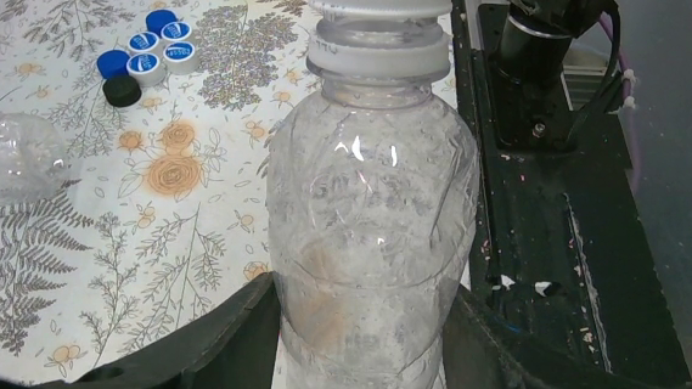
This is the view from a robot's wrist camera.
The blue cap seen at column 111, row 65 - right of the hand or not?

nope

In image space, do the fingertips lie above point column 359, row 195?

Nope.

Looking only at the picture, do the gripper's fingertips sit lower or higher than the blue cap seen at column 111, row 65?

In the picture, the gripper's fingertips appear lower than the blue cap seen at column 111, row 65.

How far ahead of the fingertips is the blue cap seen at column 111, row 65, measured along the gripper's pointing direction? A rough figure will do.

Still 31 cm.

